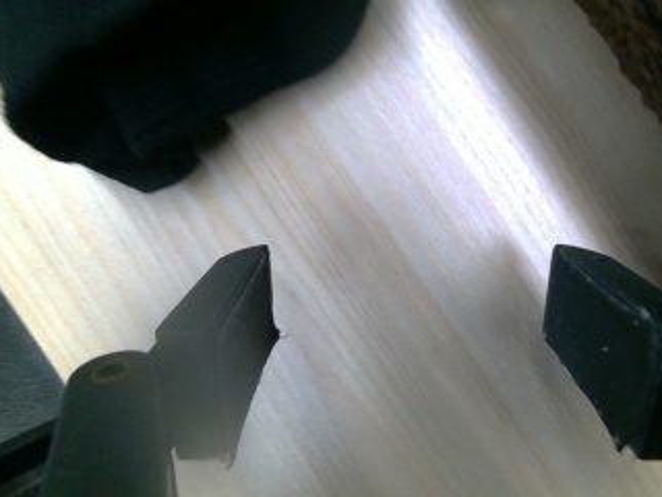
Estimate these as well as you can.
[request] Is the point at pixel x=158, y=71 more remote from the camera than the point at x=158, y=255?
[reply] No.
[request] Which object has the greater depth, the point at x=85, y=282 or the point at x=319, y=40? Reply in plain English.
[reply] The point at x=85, y=282 is the farther one.
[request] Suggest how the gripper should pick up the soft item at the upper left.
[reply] Pinch a raised fold of the black fabric and lift it gently.
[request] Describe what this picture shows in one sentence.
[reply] Two dark gripper fingers are held open over a pale wood-grain surface, with a piece of black fabric at the upper left and a rough brown item at the upper right corner.
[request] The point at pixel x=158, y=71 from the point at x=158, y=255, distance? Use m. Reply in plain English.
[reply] Looks like 0.05 m.
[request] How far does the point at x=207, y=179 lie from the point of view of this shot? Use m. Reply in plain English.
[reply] Close to 0.13 m.
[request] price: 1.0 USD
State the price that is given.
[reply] 1.0 USD
